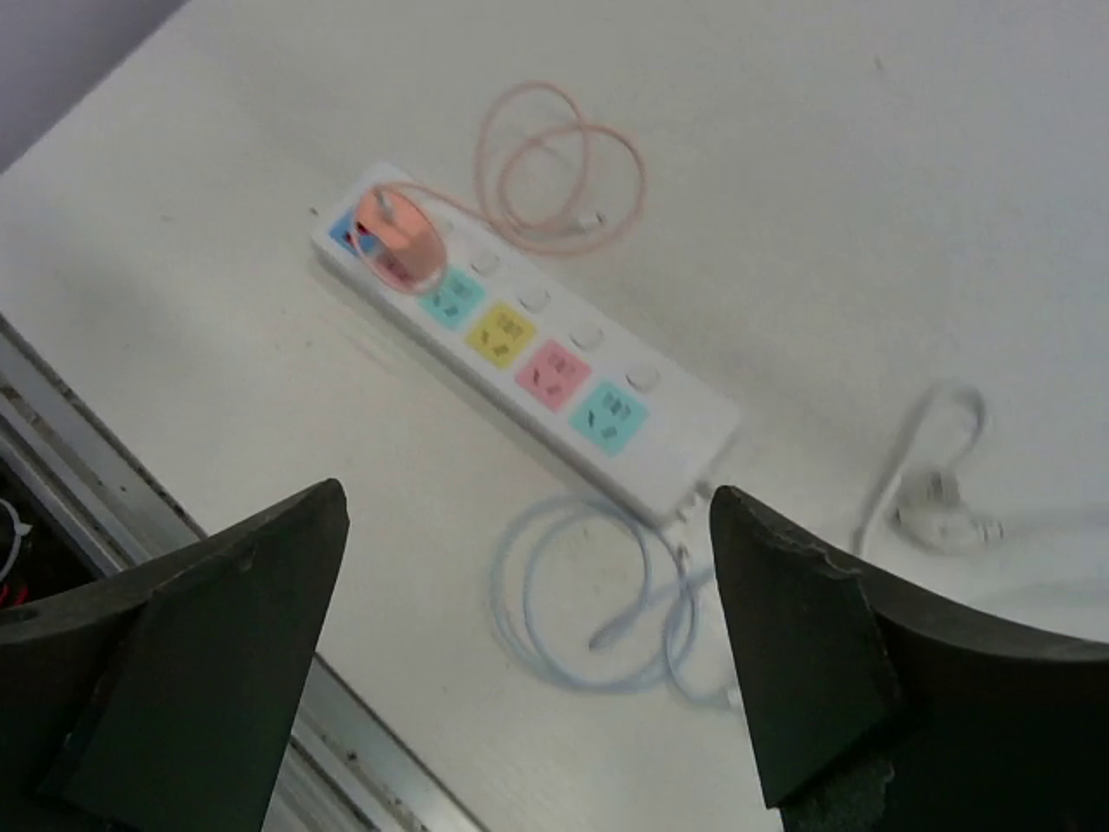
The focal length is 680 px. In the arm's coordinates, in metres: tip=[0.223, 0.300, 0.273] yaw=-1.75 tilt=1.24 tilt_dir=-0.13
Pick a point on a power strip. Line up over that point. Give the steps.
Power strip: pixel (645, 429)
Where the gripper would land: (609, 604)
Gap right in the image ≈ 0.025 m
Gap up in the image ≈ 0.092 m
Image right, in the arm's axes = (cos(yaw), sin(yaw)) = (cos(-1.75), sin(-1.75)) = (-0.178, -0.984)
Image up, in the arm's axes = (-sin(yaw), cos(yaw)) = (0.984, -0.178)
Move = gap right × image right + gap up × image up = 0.025 × (-0.178, -0.984) + 0.092 × (0.984, -0.178) = (0.086, -0.041) m
Goal = tip + move = (0.223, 0.300) + (0.086, -0.041) = (0.309, 0.259) m
Length of the move = √(0.086² + (-0.041)²) = 0.095 m
Lined up already (within 0.02 m)? 0.095 ≥ 0.02, so no
